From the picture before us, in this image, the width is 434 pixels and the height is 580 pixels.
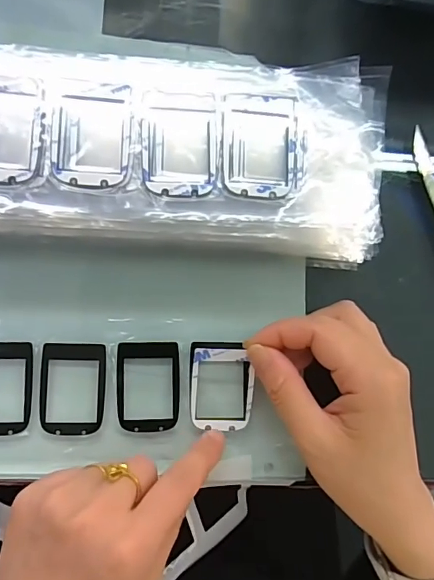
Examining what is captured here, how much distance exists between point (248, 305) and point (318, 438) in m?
0.09

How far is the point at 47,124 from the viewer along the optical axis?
0.725ft

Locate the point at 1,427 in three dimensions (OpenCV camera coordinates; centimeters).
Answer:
(-12.0, 7.7, 25.5)

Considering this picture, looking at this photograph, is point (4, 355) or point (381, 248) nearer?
point (4, 355)

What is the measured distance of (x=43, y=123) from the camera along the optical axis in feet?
0.72

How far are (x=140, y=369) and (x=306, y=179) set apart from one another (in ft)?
0.46

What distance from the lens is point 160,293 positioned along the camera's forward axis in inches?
11.08

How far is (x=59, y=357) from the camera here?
0.869 feet

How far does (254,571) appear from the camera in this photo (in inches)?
15.71

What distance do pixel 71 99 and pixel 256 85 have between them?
92mm

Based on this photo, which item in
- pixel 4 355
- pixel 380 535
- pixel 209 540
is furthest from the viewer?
pixel 209 540

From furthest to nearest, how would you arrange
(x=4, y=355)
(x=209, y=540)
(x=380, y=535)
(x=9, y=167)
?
(x=209, y=540)
(x=4, y=355)
(x=380, y=535)
(x=9, y=167)

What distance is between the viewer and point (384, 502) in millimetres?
230

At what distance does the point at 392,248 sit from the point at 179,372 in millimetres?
159

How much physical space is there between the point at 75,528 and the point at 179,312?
128 mm

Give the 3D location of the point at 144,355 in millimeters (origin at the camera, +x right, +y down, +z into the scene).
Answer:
(-43, 38, 274)

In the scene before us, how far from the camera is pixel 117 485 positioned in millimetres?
220

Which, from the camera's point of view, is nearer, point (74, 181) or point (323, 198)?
point (74, 181)

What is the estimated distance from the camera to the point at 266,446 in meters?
0.28

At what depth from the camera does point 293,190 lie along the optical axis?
236mm

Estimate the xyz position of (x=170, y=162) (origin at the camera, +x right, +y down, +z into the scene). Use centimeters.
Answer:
(-2.3, -6.1, 22.9)

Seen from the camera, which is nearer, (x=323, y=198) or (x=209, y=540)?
(x=323, y=198)
